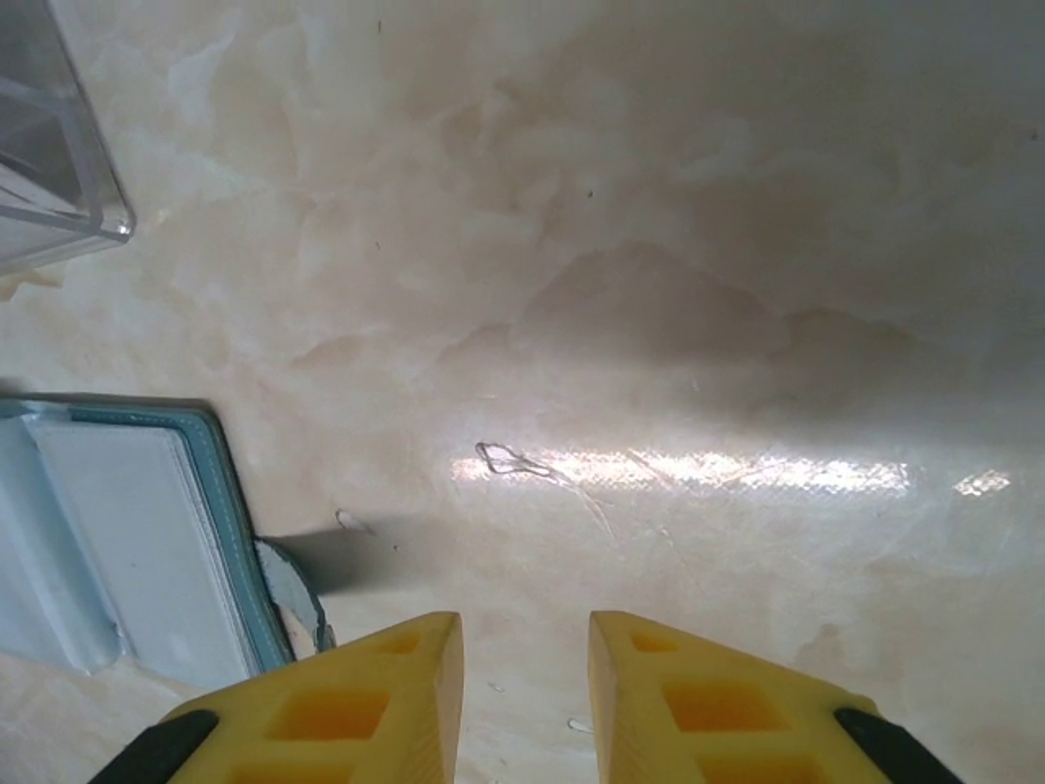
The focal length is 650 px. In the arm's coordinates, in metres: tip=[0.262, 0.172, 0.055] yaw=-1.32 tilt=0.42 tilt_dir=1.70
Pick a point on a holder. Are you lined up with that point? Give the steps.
Holder: at (115, 539)
Where the gripper would land: (617, 487)
Gap right in the picture ~ -0.154 m
Gap up in the picture ~ -0.048 m
Picture right, in the arm's axes = (cos(yaw), sin(yaw)) = (cos(-1.32), sin(-1.32)) = (0.248, -0.969)
Picture up, in the arm's axes = (-sin(yaw), cos(yaw)) = (0.969, 0.248)
Move = gap right * picture right + gap up * picture up = -0.154 * (0.248, -0.969) + (-0.048) * (0.969, 0.248) = (-0.085, 0.137) m
New position = tip + move = (0.262, 0.172) + (-0.085, 0.137) = (0.177, 0.309) m
Distance to move = sqrt((-0.085)**2 + 0.137**2) = 0.161 m
Lined up (within 0.02 m)? 0.161 >= 0.02, so no
